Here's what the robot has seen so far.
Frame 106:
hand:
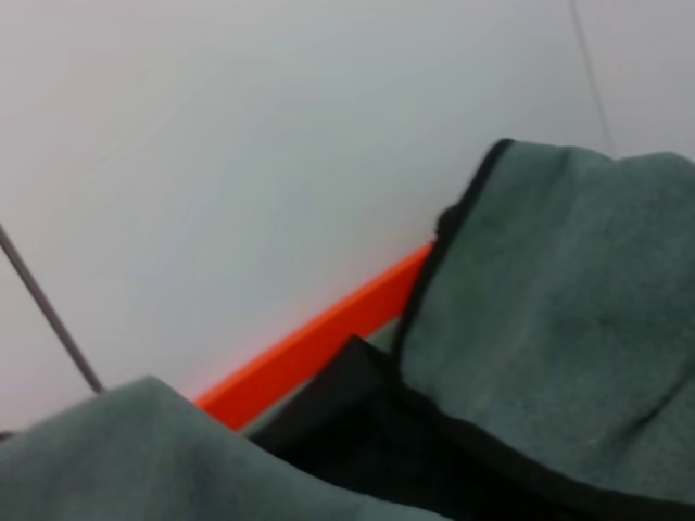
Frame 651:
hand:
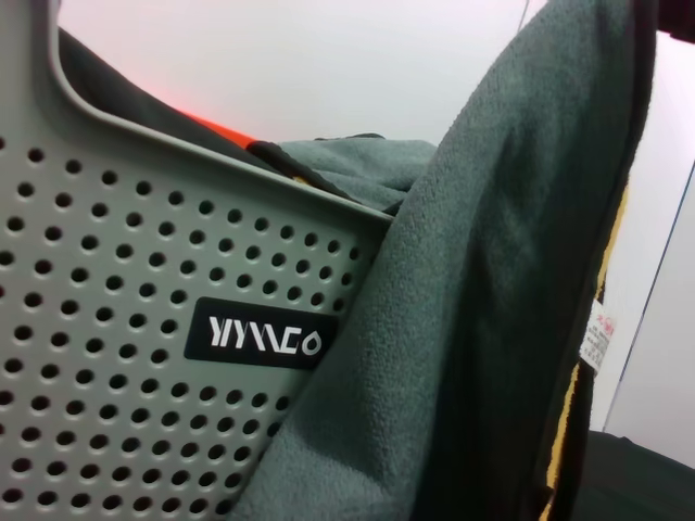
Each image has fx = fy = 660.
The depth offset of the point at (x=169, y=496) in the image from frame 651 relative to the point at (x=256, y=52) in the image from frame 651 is -10 inches.
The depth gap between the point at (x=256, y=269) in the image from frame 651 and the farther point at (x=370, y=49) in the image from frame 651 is 13 inches.
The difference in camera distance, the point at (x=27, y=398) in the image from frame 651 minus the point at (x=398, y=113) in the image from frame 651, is -15 inches.
